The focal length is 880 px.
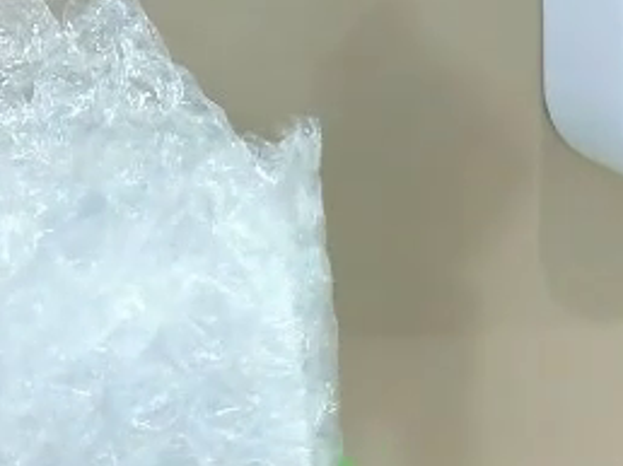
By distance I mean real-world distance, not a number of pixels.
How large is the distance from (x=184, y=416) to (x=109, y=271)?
21 mm

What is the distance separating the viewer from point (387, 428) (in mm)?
209

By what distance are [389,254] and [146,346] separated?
0.323 feet

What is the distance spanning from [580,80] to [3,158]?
0.12 metres

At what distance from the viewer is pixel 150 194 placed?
105mm

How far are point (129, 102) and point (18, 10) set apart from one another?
0.059 ft

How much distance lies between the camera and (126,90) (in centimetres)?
10.3

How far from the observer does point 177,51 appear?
0.587ft

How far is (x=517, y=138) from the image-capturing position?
0.646ft

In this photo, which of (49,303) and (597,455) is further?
(597,455)

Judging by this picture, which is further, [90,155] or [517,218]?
[517,218]

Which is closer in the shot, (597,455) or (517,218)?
(517,218)

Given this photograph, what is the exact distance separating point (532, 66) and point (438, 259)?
49 millimetres

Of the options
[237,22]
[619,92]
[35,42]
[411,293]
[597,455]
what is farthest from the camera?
[597,455]

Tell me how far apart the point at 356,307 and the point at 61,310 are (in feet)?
0.34

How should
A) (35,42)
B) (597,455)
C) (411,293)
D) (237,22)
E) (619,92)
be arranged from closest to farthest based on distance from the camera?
(35,42) < (619,92) < (237,22) < (411,293) < (597,455)

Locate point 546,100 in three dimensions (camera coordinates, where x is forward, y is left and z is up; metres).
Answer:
(0.194, -0.054, 0.030)

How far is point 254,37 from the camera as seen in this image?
181mm

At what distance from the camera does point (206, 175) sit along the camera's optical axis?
0.11 meters

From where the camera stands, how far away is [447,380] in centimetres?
20.8

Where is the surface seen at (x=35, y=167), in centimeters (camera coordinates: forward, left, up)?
(10.2, 3.3, 0.8)

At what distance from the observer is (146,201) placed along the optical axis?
10.5 centimetres

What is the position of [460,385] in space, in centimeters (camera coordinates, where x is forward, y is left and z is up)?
(20.9, -3.7, -3.6)
